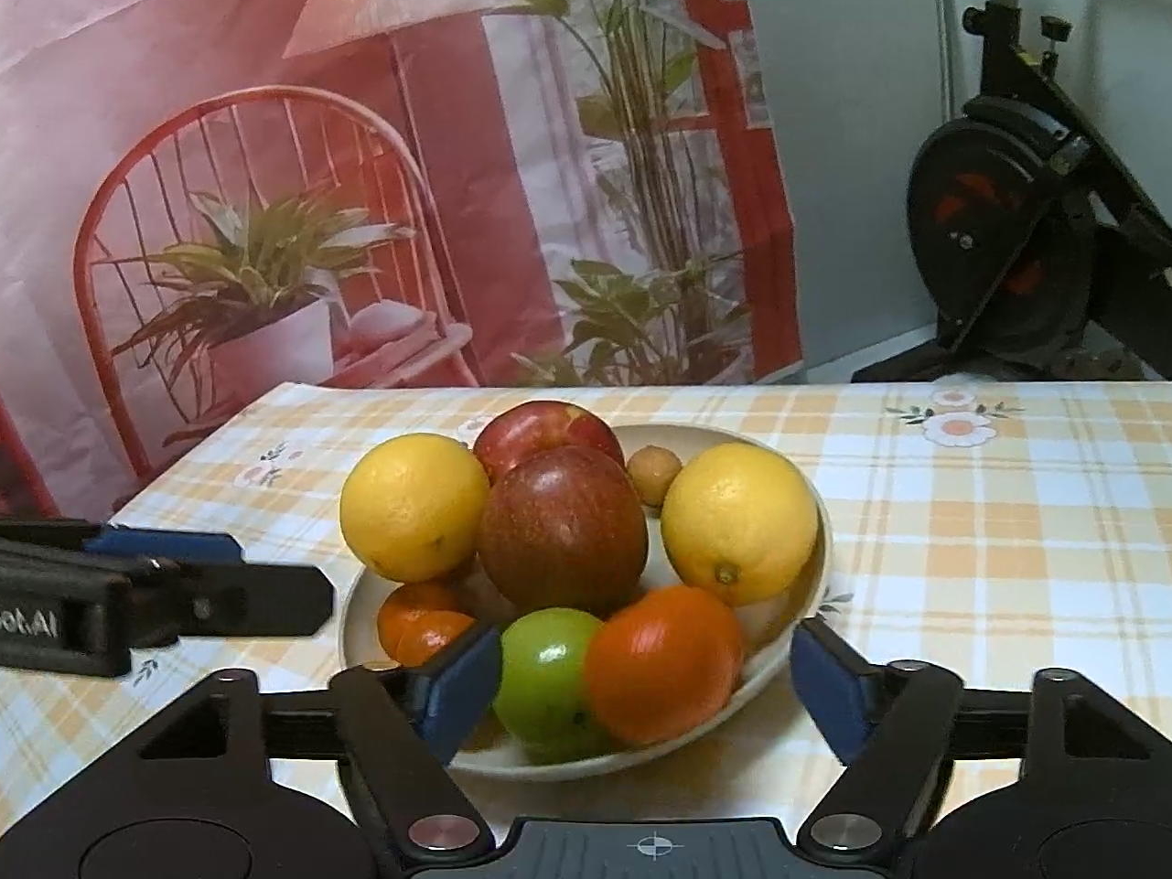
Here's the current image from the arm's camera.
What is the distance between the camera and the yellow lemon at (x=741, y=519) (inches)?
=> 8.8
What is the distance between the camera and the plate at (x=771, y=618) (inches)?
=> 9.2
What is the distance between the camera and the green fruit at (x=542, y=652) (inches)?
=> 7.7
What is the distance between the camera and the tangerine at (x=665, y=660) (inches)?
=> 7.1
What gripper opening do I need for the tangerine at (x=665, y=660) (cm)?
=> 5.0
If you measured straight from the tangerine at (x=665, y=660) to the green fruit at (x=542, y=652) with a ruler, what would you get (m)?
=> 0.040
